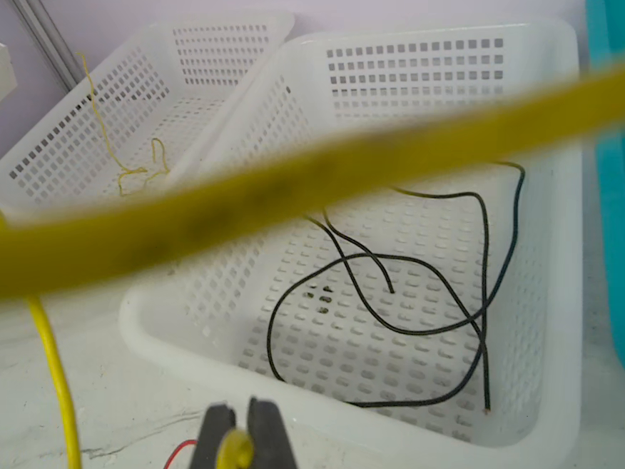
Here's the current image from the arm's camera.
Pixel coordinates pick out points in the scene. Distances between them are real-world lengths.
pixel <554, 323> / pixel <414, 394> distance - 125 mm.
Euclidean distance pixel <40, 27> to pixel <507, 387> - 775 mm.
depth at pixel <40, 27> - 691 mm.
